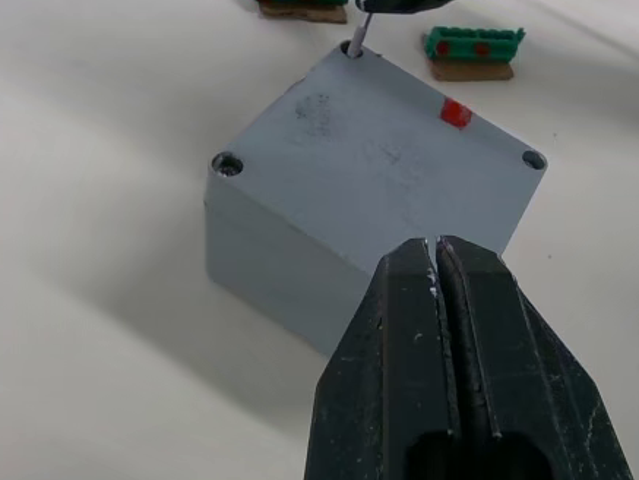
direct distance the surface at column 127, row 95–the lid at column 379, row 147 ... 10.5 centimetres.
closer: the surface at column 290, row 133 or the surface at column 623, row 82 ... The surface at column 290, row 133.
